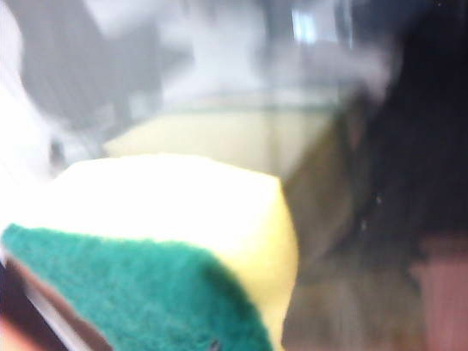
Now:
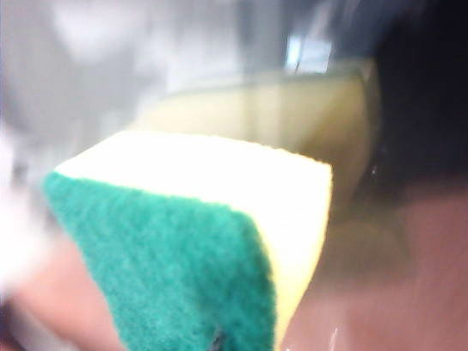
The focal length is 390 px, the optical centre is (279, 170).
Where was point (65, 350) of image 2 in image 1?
[44, 312]
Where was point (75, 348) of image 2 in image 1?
[53, 311]
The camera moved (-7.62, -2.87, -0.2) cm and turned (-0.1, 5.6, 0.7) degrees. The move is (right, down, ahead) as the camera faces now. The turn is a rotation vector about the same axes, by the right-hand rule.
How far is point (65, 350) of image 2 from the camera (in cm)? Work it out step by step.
In image 1: (44, 312)
Lens distortion: small
Corrected for the turn = (44, 312) rotated by (0.1, -5.6, -0.7) degrees = (-9, 324)
Shift in x = -9 − 65 = -74 px
Pixels from centre = -9 − 279 = -288 px
Depth = (focal length × move right − pixels from centre × move ahead) / shift = (390 × (-7.62) − (-288) × (-0.2)) / (-74) = (-2971.8 − 57.6) / (-74) = -3029.4 / (-74) = 40.9 cm
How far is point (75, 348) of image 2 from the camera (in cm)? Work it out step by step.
In image 1: (53, 311)
Lens distortion: small
Corrected for the turn = (53, 311) rotated by (0.1, -5.6, -0.7) degrees = (1, 323)
Shift in x = 1 − 75 = -74 px
Pixels from centre = 1 − 279 = -278 px
Depth = (focal length × move right − pixels from centre × move ahead) / shift = (390 × (-7.62) − (-278) × (-0.2)) / (-74) = (-2971.8 − 55.6) / (-74) = -3027.4 / (-74) = 40.9 cm
